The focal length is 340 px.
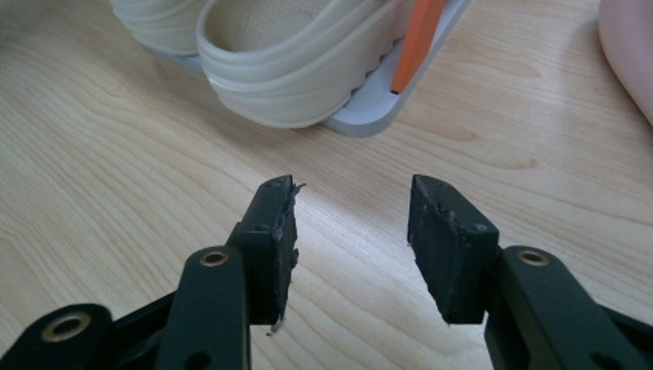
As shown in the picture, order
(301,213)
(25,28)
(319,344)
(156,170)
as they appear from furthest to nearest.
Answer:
1. (25,28)
2. (156,170)
3. (301,213)
4. (319,344)

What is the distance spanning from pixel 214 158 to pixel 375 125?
104 millimetres

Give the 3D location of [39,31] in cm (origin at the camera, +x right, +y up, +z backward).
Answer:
(-28.2, 15.1, -32.8)

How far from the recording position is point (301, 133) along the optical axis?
213 mm

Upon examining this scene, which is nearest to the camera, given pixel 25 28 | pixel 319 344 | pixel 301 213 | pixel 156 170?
pixel 319 344

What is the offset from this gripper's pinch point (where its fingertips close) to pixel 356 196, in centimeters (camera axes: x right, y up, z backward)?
(0.8, 0.0, -7.4)

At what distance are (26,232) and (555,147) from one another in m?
0.33

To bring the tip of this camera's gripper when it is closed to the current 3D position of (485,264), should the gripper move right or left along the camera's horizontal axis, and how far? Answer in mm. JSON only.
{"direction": "right", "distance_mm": 26}

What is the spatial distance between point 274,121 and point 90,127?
16.8 cm

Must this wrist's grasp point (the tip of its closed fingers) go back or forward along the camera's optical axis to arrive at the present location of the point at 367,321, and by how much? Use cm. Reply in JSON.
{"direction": "forward", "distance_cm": 4.4}

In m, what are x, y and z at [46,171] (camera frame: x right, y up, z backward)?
(-0.202, 0.009, -0.240)

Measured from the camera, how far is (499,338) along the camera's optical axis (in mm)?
67

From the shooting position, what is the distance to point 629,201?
15.9cm

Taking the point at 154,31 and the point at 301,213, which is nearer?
the point at 301,213

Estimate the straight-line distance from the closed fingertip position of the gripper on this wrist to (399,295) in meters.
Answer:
0.07

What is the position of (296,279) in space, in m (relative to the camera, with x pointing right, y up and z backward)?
(-0.015, -0.049, -0.172)

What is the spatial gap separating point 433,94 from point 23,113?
325 mm

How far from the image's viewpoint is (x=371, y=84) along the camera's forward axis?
0.669ft

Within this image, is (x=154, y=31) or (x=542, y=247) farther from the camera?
(x=154, y=31)

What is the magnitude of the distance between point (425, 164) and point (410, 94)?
50mm

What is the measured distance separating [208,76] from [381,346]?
15.9 centimetres

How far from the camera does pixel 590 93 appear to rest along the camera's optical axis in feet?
0.61

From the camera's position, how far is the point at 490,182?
0.17 metres

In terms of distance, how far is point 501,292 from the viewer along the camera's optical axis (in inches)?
2.71

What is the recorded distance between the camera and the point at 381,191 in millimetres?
184

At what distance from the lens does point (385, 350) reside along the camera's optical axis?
15.0 centimetres

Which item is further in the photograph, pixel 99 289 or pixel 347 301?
pixel 99 289
